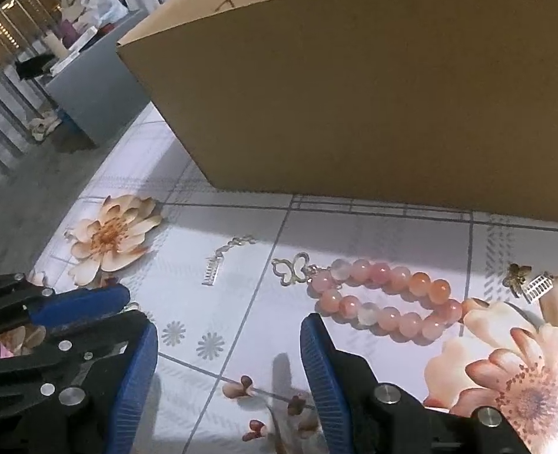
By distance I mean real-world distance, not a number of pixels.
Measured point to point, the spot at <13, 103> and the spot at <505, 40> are 106in apart.
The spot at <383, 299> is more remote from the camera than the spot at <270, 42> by 1in.
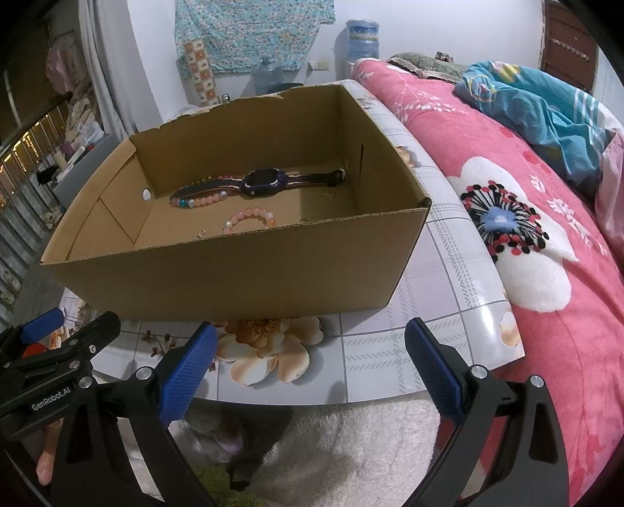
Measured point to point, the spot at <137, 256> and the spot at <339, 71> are 88in apart.
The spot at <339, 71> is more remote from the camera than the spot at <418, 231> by 59in.
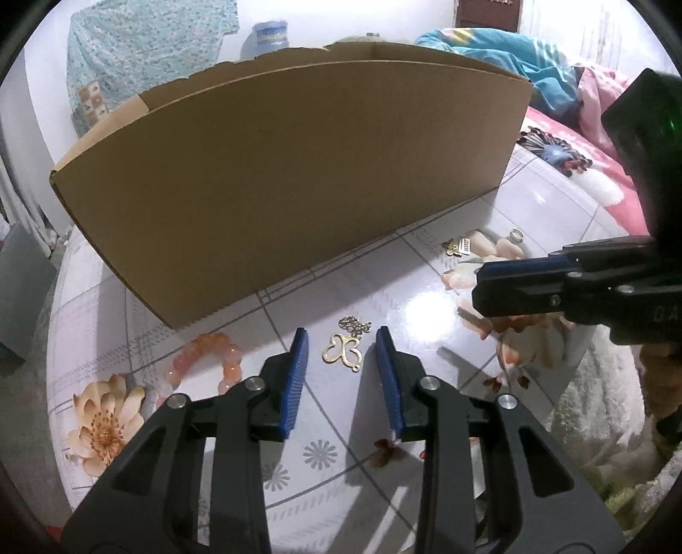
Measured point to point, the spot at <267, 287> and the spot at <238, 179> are 3in apart.
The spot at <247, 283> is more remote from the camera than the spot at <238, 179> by 2in.
